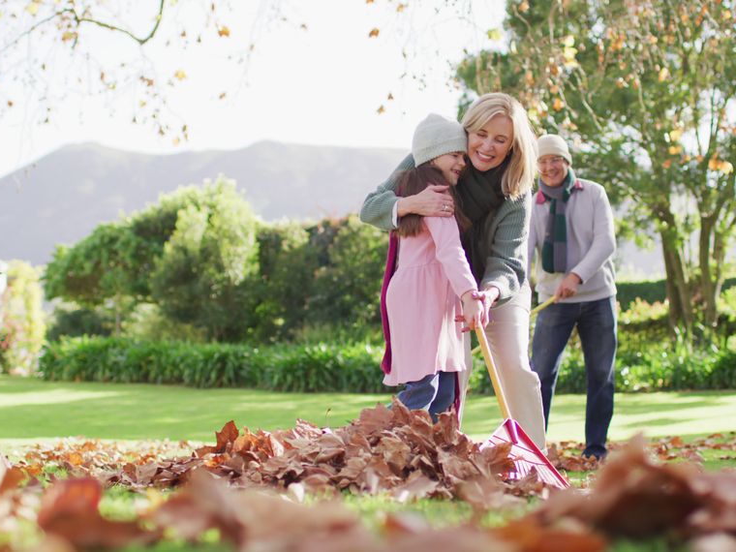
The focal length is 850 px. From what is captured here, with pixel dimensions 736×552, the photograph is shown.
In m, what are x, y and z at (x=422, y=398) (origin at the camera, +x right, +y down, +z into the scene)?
(0.23, 0.52, 3.57)

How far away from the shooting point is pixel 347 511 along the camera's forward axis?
130 cm

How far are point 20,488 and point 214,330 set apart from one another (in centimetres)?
1434

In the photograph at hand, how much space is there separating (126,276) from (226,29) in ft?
49.3

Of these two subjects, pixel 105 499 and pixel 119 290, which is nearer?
pixel 105 499

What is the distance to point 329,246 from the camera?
53.8ft

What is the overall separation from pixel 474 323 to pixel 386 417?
584 millimetres

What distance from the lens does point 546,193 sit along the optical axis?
5.13 meters

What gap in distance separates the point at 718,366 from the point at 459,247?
879 cm

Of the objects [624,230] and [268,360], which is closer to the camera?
[268,360]

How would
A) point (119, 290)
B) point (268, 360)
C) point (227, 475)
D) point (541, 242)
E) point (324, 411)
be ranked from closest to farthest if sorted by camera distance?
point (227, 475) → point (541, 242) → point (324, 411) → point (268, 360) → point (119, 290)

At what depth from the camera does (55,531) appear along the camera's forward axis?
1.33 m

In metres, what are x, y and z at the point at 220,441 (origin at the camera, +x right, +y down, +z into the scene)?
(-0.58, 0.65, 3.37)

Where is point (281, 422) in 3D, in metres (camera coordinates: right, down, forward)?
(-0.84, 1.42, 8.31)

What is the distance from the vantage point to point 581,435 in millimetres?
7029

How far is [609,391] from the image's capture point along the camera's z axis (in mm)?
4927

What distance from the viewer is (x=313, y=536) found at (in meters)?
1.16

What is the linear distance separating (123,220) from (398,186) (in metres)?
19.4

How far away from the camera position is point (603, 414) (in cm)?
489

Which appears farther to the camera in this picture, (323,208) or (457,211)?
(323,208)

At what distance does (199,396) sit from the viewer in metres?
11.6

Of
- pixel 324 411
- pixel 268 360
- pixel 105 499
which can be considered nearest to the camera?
pixel 105 499

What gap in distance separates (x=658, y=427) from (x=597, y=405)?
116 inches
